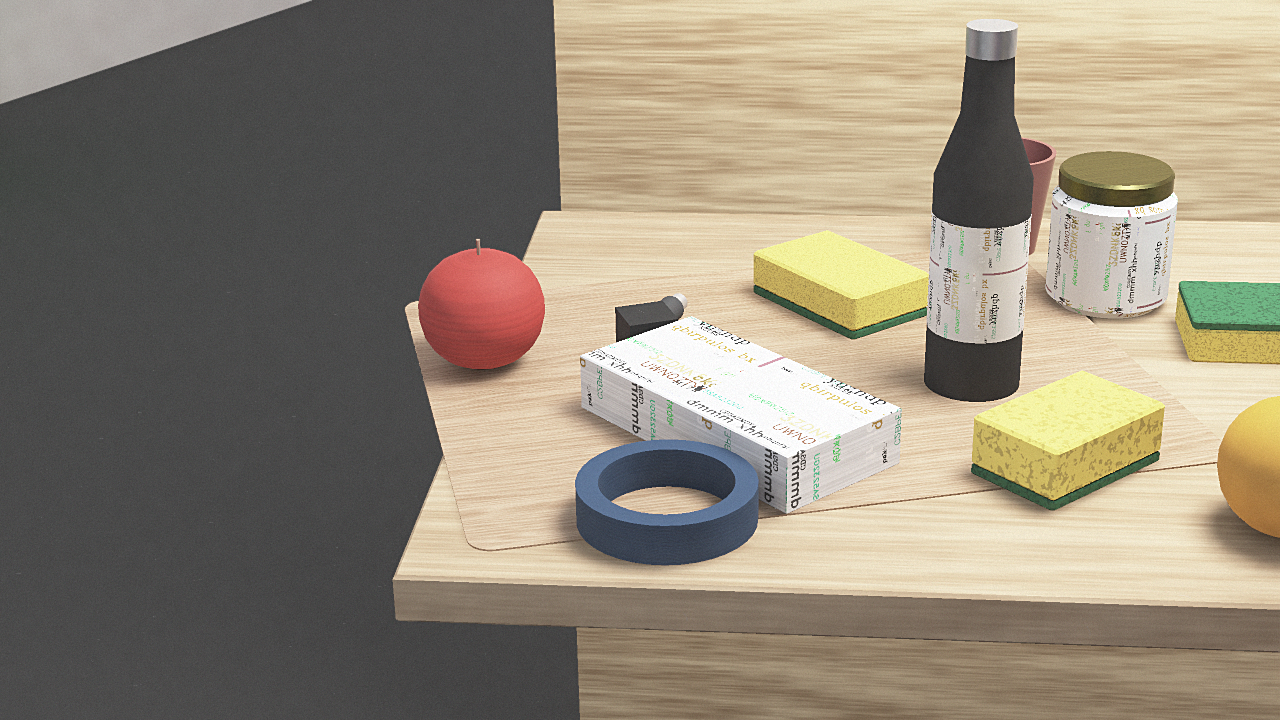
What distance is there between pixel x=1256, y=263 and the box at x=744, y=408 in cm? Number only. 50
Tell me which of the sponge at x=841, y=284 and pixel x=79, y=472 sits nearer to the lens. sponge at x=841, y=284
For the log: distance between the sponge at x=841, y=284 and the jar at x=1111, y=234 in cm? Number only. 18
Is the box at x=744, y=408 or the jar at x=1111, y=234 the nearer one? box
